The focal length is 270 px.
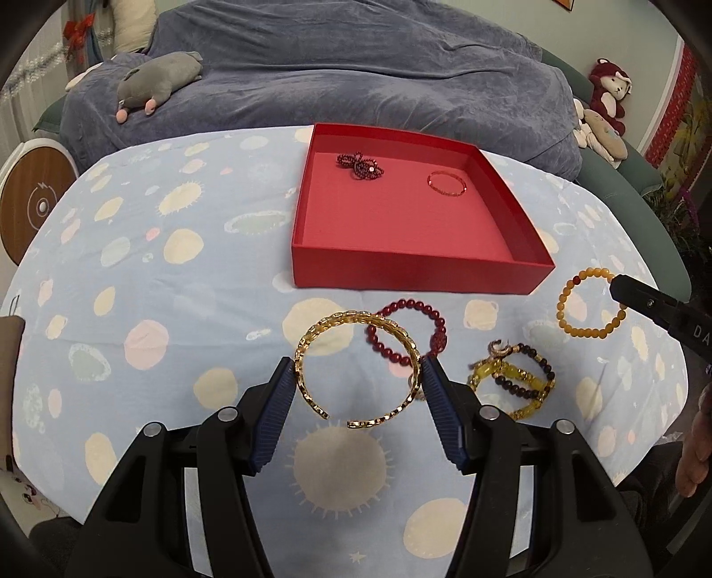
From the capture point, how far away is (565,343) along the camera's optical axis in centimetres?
22.4

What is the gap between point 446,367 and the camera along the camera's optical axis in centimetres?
20.1

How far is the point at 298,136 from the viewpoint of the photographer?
0.386 m

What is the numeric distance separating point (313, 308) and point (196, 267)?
12.0 centimetres

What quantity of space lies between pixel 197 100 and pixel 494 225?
0.948 meters

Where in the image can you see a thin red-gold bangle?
(446, 183)

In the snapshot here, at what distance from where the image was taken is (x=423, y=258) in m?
0.197

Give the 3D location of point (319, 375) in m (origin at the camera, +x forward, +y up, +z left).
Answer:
(0.186, -0.062, 0.027)

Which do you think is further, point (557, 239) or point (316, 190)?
point (557, 239)

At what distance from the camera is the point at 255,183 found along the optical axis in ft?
0.991

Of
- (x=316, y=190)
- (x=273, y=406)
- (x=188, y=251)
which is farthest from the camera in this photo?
(x=316, y=190)

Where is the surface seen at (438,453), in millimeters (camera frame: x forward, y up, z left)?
(162, -116, -57)

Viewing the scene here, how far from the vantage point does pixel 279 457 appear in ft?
0.492

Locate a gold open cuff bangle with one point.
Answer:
[352,317]

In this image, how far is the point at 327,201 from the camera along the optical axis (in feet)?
0.957

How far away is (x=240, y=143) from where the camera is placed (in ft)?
1.189

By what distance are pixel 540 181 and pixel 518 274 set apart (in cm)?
37.6

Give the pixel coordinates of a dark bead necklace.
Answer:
(361,166)

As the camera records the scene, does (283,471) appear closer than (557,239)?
Yes

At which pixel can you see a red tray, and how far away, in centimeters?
(418,272), 21.2 centimeters

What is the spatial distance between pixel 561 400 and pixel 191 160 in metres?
0.556
